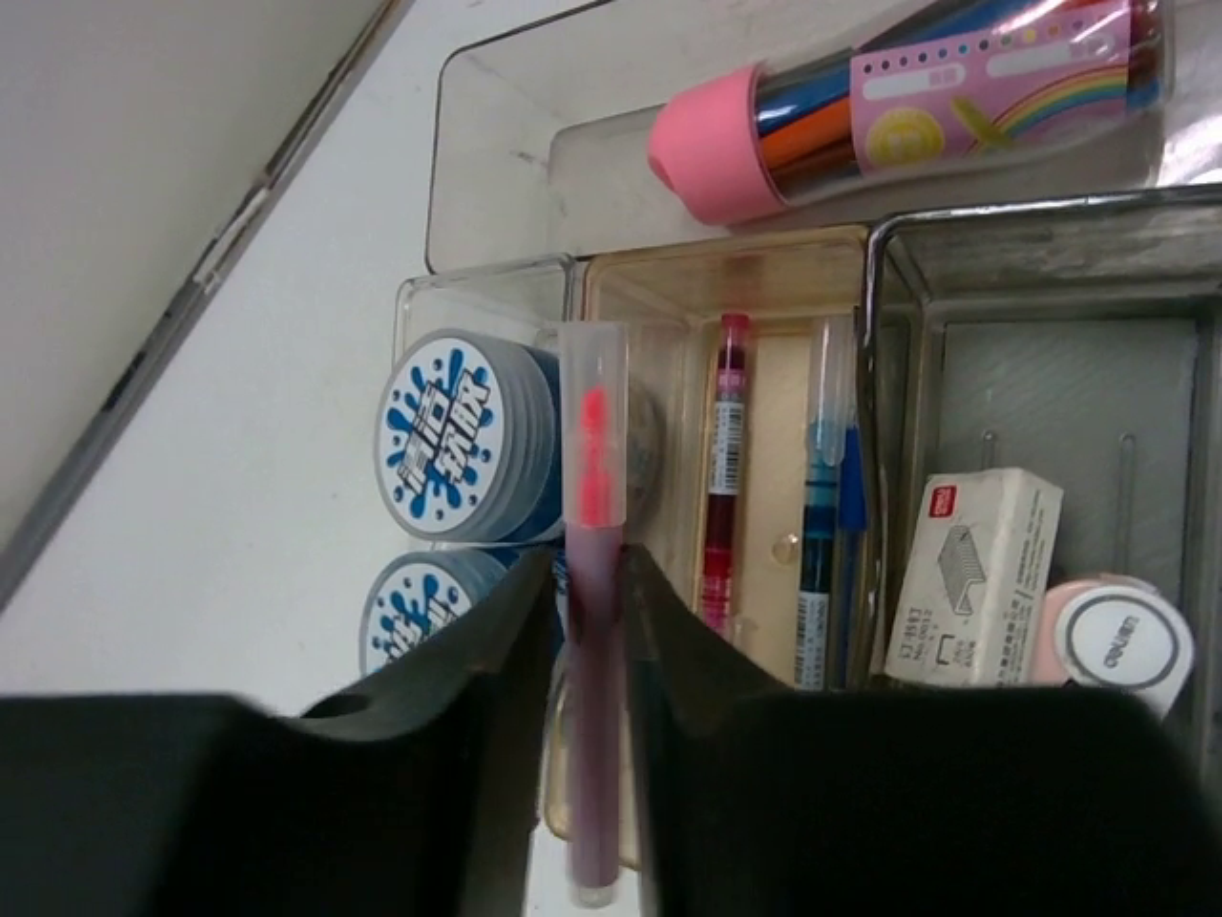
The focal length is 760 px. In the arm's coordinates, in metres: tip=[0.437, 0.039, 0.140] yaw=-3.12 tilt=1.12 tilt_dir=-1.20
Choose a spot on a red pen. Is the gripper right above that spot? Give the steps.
Red pen: pixel (736, 325)
Going straight down, the gripper lands at: (588, 561)
Offset right in the picture ≈ -0.016 m, after correcting for the viewing angle (in raw pixels, the point is right of the landing spot)
Offset up in the picture ≈ 0.077 m
Picture right, in the arm's axes = (cos(yaw), sin(yaw)) = (cos(-3.12), sin(-3.12)) = (-1.000, -0.022)
Picture up, in the arm's axes = (-sin(yaw), cos(yaw)) = (0.022, -1.000)
Move = offset right × picture right + offset up × picture up = -0.016 × (-1.000, -0.022) + 0.077 × (0.022, -1.000) = (0.018, -0.077) m
Target = tip + move = (0.437, 0.039) + (0.018, -0.077) = (0.455, -0.038) m
Length of the move = √(0.018² + (-0.077)²) = 0.079 m
Lined up (within 0.02 m)? 0.079 ≥ 0.02, so no
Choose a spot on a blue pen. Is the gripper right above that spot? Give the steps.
Blue pen: pixel (829, 400)
Going straight down, the gripper lands at: (588, 561)
Offset right in the picture ≈ 0.013 m
Offset up in the picture ≈ 0.049 m
Picture right, in the arm's axes = (cos(yaw), sin(yaw)) = (cos(-3.12), sin(-3.12)) = (-1.000, -0.022)
Picture up, in the arm's axes = (-sin(yaw), cos(yaw)) = (0.022, -1.000)
Move = offset right × picture right + offset up × picture up = 0.013 × (-1.000, -0.022) + 0.049 × (0.022, -1.000) = (-0.012, -0.049) m
Target = tip + move = (0.437, 0.039) + (-0.012, -0.049) = (0.425, -0.010) m
Length of the move = √((-0.012)² + (-0.049)²) = 0.050 m
Lined up (within 0.02 m)? 0.050 ≥ 0.02, so no
